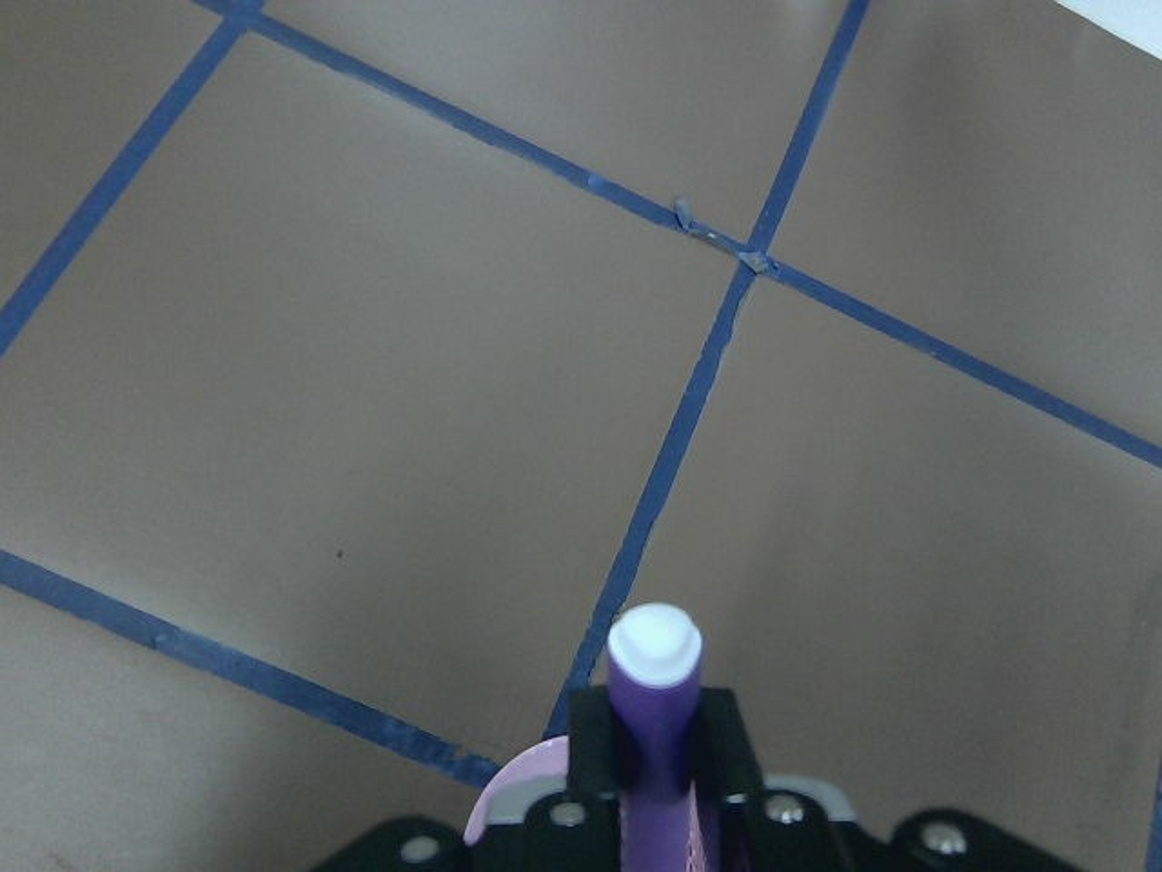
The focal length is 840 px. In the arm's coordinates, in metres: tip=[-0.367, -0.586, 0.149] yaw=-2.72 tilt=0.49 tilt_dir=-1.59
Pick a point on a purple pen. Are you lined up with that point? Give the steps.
Purple pen: at (649, 729)
Going straight down, the gripper lands at: (651, 741)
Gap right in the picture ≈ -0.004 m
Gap up in the picture ≈ 0.002 m
Picture right, in the arm's axes = (cos(yaw), sin(yaw)) = (cos(-2.72), sin(-2.72)) = (-0.912, -0.409)
Picture up, in the arm's axes = (-sin(yaw), cos(yaw)) = (0.409, -0.912)
Move = gap right · picture right + gap up · picture up = -0.004 · (-0.912, -0.409) + 0.002 · (0.409, -0.912) = (0.004, 0.000) m
Goal = tip + move = (-0.367, -0.586) + (0.004, 0.000) = (-0.363, -0.586) m
Length of the move = √(0.004² + 0.000²) = 0.004 m
Lined up (within 0.02 m)? 0.004 < 0.02, so yes
